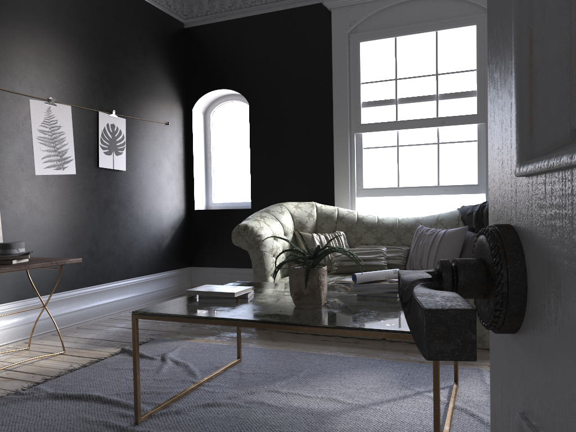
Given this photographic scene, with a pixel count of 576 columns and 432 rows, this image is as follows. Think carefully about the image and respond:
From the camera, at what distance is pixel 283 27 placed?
601cm

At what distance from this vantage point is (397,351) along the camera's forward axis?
3644 millimetres

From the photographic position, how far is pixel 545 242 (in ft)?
0.96

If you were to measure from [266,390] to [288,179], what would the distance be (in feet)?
11.6

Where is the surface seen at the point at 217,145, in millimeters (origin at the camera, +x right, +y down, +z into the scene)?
(-962, -1098, 6794)

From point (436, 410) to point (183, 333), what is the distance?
2832 mm

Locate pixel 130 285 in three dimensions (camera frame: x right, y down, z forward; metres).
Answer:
(-1.74, 0.66, 5.50)

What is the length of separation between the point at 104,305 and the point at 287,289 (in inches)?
112

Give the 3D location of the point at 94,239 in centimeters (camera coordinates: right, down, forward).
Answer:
(-195, 14, 504)

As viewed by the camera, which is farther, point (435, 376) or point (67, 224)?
point (67, 224)

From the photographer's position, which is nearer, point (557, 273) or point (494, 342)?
point (557, 273)

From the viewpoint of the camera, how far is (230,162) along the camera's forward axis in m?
6.73

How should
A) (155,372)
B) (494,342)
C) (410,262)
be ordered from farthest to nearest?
(410,262)
(155,372)
(494,342)

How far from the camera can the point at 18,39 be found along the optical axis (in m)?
4.25

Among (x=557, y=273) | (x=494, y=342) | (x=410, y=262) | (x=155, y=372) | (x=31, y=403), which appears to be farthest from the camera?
(x=410, y=262)

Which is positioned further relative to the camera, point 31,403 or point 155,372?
point 155,372

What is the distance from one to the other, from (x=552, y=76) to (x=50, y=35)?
512cm

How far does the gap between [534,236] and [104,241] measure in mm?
5280

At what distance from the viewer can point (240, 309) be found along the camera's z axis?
2430mm

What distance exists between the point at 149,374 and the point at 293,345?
3.75 feet

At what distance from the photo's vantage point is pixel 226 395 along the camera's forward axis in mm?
2824

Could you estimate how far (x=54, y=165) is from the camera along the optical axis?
4.58 meters

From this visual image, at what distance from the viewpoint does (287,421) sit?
8.07ft
